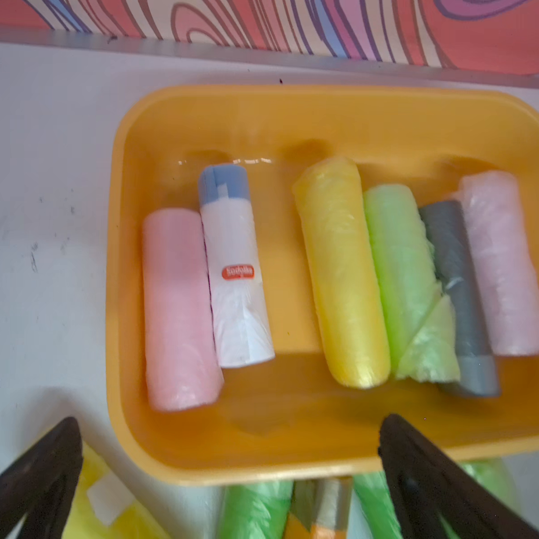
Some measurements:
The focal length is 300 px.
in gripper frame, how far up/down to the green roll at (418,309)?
39 mm down

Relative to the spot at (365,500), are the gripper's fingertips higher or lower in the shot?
Higher

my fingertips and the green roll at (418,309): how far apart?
190 mm

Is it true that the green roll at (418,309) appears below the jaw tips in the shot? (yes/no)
No

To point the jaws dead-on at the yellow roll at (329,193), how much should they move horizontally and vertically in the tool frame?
80 mm right, 28 mm up

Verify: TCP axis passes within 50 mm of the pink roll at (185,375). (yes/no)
No

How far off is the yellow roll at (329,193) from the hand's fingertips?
192 mm

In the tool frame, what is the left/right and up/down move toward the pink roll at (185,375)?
28 mm left, 66 mm down

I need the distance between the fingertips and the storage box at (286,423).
150 mm

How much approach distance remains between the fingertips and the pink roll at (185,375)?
87 mm

